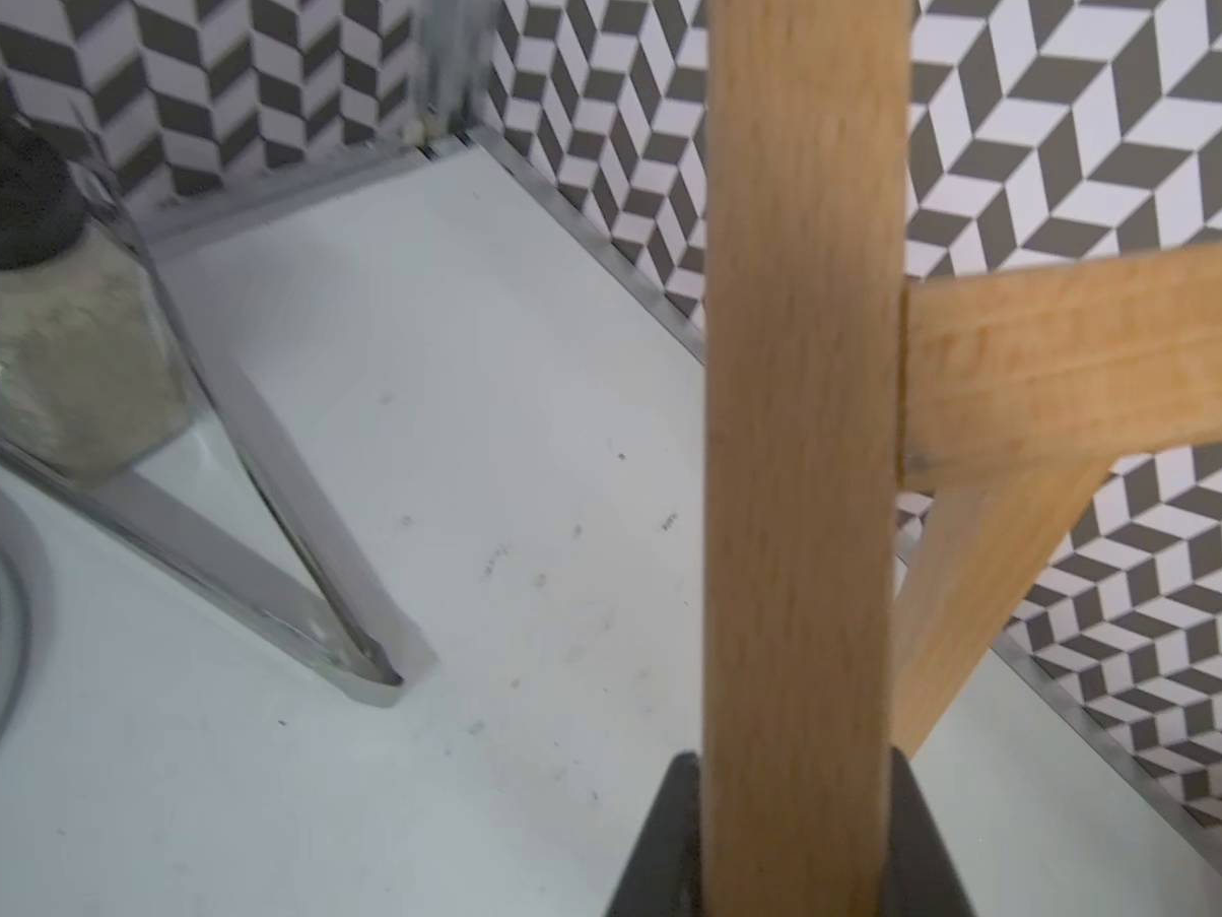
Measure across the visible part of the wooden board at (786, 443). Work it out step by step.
Physical size ~ 1.9 cm
Edge pixels: (707, 441), (897, 446)
Apparent size = sqrt((897 - 707)**2 + (446 - 441)**2) = 190 px
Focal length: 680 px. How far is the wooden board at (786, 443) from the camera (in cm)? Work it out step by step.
Distance from the camera = focal length * physical size / apparent size = 680 * 1.9 / 190 = 6.8 cm
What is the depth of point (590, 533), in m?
0.39
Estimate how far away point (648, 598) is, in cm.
37.9
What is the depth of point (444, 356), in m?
0.41
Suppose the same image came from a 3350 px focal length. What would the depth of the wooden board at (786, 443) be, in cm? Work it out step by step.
Distance from the camera = focal length * physical size / apparent size = 3350 * 1.9 / 190 = 33.5 cm
